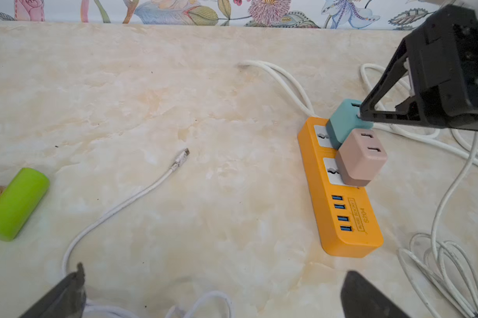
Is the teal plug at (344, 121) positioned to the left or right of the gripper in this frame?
Right, that's it.
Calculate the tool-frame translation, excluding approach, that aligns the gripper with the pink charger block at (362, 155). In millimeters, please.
Move 144 millimeters to the right and 40 millimeters down.
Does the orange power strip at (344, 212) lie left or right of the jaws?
I'm going with right.
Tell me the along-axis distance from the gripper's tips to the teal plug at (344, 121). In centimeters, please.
Approximately 21 centimeters.
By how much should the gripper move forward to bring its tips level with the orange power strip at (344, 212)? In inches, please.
6 inches ahead.
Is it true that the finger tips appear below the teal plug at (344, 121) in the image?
Yes.
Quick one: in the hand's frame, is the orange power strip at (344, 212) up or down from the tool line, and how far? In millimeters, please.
Go 93 millimeters down.
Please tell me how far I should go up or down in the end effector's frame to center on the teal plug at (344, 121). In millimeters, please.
The up/down offset of the teal plug at (344, 121) from the tool axis, in gripper coordinates, is 29 millimeters down.
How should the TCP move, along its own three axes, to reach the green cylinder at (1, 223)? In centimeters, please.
Using the gripper's own axes, the move from the fingertips to the green cylinder at (1, 223) is 18 centimeters to the left, 7 centimeters down and 10 centimeters forward.
